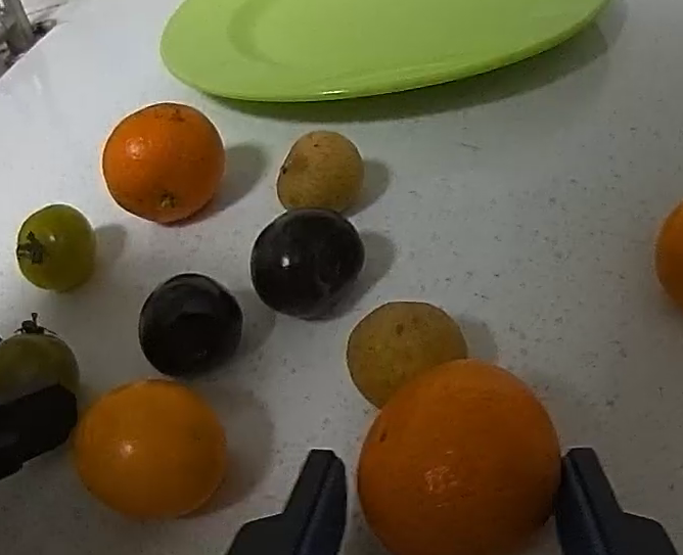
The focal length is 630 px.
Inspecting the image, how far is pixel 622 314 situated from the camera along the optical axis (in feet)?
0.504

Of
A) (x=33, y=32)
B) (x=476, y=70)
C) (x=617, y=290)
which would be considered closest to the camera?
(x=617, y=290)

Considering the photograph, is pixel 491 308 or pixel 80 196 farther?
pixel 80 196

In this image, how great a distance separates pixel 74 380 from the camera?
0.546 feet

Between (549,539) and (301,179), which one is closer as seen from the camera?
(549,539)

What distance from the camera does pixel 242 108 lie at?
10.27 inches

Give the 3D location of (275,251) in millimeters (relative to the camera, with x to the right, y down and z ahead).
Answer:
(-17, -7, 163)

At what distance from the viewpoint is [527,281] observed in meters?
0.168

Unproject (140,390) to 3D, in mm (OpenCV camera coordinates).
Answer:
(-46, 25, 137)

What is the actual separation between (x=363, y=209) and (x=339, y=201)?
0.042ft

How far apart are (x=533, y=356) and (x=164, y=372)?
0.096 m

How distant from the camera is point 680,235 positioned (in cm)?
13.9

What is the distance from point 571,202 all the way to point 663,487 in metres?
0.095

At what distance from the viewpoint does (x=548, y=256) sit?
172 millimetres

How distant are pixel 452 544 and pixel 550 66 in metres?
0.204

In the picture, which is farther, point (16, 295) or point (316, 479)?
point (16, 295)

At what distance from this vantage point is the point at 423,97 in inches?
9.39

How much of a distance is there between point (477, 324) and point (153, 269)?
0.356 feet

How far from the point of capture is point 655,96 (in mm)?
214

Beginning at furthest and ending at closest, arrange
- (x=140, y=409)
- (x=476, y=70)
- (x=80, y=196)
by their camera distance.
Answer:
(x=80, y=196), (x=476, y=70), (x=140, y=409)

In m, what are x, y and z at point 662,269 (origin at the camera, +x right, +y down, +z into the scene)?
(0.080, -0.002, 0.144)

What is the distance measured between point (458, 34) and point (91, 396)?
206 mm

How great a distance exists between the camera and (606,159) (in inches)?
7.65
